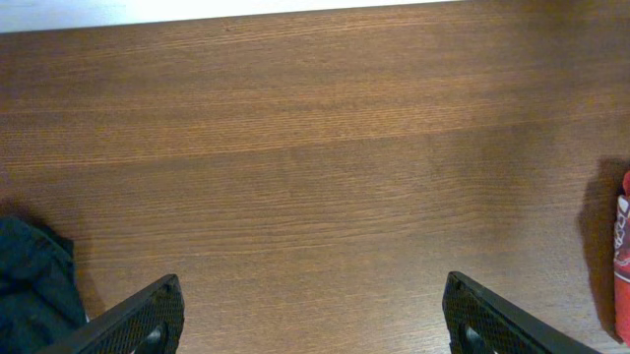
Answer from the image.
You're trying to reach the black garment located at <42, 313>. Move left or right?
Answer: Left.
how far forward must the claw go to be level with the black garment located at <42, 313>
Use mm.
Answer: 129 mm.
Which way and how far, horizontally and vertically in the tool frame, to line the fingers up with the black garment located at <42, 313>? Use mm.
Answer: Left: 244 mm, then down: 161 mm.
